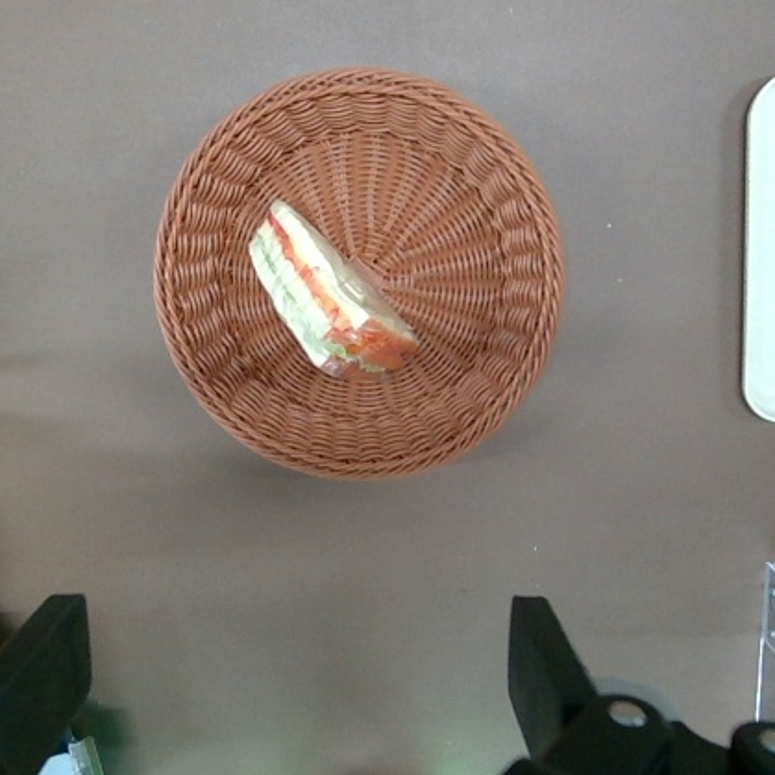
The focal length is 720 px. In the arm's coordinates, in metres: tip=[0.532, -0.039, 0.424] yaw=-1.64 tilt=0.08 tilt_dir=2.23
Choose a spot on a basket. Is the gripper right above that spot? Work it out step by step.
Basket: pixel (483, 184)
Going straight down, the gripper lands at: (366, 352)
Error right in the image ≈ 0.083 m
Error up in the image ≈ 0.109 m
Image right, in the arm's axes = (cos(yaw), sin(yaw)) = (cos(-1.64), sin(-1.64)) = (-0.069, -0.998)
Image up, in the arm's axes = (-sin(yaw), cos(yaw)) = (0.998, -0.069)
Move = error right × image right + error up × image up = 0.083 × (-0.069, -0.998) + 0.109 × (0.998, -0.069) = (0.103, -0.090) m
Target = tip + move = (0.532, -0.039) + (0.103, -0.090) = (0.635, -0.129) m
Distance to move = √(0.103² + (-0.090)²) = 0.137 m
Lined up (within 0.02 m)? 0.137 ≥ 0.02, so no
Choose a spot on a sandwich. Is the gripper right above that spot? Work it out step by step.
Sandwich: pixel (326, 295)
Going straight down, the gripper lands at: (366, 352)
Error right in the image ≈ -0.026 m
Error up in the image ≈ 0.037 m
Image right, in the arm's axes = (cos(yaw), sin(yaw)) = (cos(-1.64), sin(-1.64)) = (-0.069, -0.998)
Image up, in the arm's axes = (-sin(yaw), cos(yaw)) = (0.998, -0.069)
Move = error right × image right + error up × image up = -0.026 × (-0.069, -0.998) + 0.037 × (0.998, -0.069) = (0.039, 0.023) m
Target = tip + move = (0.532, -0.039) + (0.039, 0.023) = (0.571, -0.016) m
Distance to move = √(0.039² + 0.023²) = 0.045 m
Lined up (within 0.02 m)? 0.045 ≥ 0.02, so no
